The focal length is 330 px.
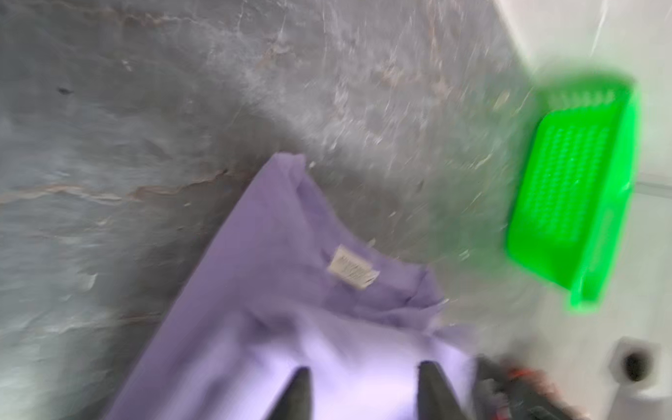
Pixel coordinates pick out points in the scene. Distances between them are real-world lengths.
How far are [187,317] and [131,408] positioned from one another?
0.124 feet

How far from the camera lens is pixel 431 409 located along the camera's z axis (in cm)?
7.5

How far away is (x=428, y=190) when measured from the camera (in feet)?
0.90

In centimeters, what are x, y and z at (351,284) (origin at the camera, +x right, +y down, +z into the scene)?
(1.1, 4.6, 22.4)

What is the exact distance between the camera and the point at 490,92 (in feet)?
1.03

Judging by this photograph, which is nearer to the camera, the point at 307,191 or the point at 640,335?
the point at 307,191

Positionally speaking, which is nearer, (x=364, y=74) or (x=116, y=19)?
(x=116, y=19)

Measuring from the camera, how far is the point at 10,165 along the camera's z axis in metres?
0.11

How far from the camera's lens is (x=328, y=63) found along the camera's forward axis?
0.18 metres

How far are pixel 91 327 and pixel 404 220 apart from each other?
7.71 inches

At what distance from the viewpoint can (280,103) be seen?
166 mm

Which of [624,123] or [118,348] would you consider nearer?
[118,348]

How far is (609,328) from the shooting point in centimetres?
63.6

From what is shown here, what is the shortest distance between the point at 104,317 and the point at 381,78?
0.18 m

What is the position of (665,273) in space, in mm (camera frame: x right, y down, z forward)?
(644, 116, 591)

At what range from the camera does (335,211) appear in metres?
0.21

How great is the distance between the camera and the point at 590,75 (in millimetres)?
372

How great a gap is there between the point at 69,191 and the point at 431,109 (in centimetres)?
22.3

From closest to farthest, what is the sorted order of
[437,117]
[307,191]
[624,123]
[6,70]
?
[6,70] < [307,191] < [437,117] < [624,123]

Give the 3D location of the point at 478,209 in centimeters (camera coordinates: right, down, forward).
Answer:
(16.0, -0.1, 35.6)

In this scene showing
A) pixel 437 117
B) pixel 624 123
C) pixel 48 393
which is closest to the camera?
pixel 48 393

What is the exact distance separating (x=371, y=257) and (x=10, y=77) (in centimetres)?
18.9

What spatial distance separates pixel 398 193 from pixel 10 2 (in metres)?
0.21
